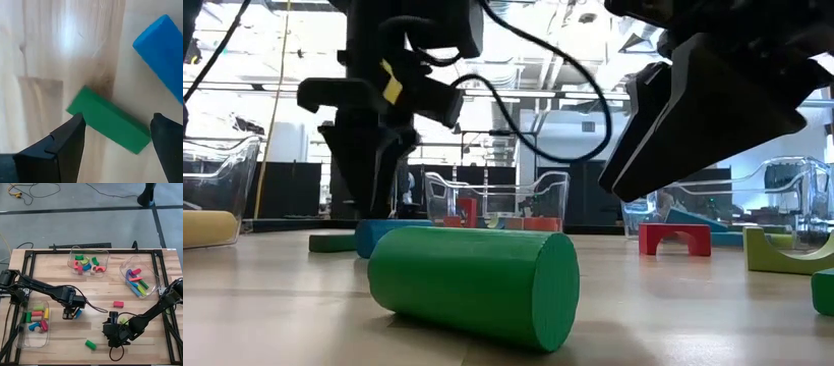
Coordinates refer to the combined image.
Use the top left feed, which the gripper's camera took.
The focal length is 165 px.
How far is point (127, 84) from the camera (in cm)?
13.9
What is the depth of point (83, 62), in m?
0.135
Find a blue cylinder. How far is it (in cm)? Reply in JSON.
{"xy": [175, 61], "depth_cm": 10.8}
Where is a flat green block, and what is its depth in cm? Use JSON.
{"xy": [108, 120], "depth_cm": 13.9}
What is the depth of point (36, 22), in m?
0.127
